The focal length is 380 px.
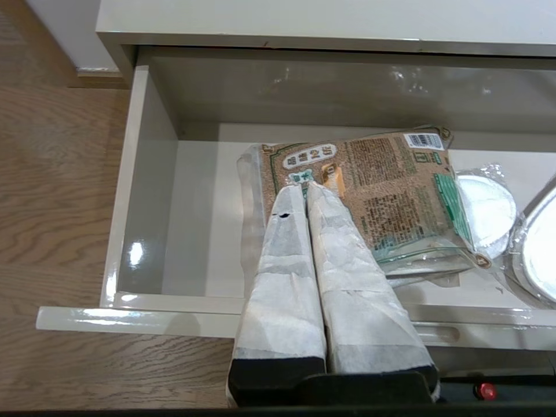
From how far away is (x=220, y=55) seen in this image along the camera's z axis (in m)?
0.417

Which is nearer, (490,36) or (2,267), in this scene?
(490,36)

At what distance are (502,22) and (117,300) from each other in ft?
1.569

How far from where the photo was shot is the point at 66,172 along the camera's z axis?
3.246 ft

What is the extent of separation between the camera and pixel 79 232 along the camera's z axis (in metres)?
0.944

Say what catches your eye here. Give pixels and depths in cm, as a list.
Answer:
- packet (386, 191): 49.4 cm

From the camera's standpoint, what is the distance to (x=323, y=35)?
381 millimetres

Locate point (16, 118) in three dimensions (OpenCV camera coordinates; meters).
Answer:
(-0.730, -0.251, 1.038)

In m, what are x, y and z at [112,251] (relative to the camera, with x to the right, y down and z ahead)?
(-0.165, 0.042, 0.374)

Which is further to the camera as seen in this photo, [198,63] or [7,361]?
[7,361]

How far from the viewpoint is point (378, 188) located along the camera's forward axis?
0.498 metres

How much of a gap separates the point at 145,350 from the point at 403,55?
0.812 metres

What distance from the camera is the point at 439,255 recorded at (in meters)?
0.448

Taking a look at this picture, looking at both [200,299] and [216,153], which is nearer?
[200,299]

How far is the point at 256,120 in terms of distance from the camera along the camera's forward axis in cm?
57.3

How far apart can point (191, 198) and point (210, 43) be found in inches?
9.06

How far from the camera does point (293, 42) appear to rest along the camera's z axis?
39.0 cm

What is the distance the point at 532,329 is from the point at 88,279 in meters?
0.898
